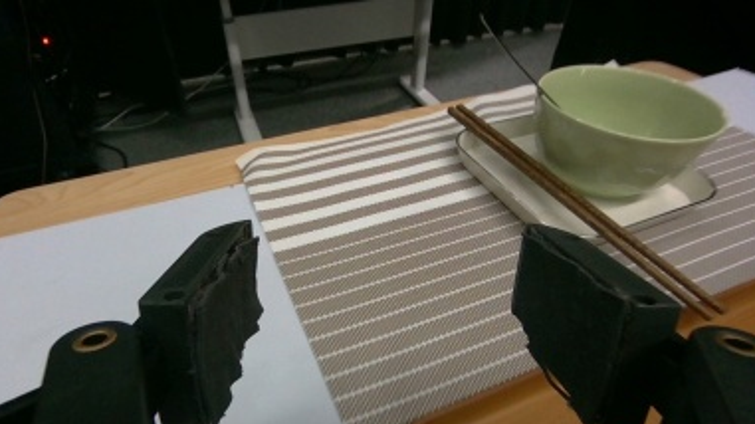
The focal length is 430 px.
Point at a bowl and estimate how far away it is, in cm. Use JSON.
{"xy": [631, 123], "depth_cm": 34.5}
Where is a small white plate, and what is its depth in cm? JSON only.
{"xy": [637, 212], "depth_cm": 30.9}
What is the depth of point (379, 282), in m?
0.26
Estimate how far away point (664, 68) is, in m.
0.54
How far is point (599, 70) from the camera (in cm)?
33.8
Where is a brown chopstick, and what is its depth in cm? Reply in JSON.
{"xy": [674, 282], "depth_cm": 24.0}
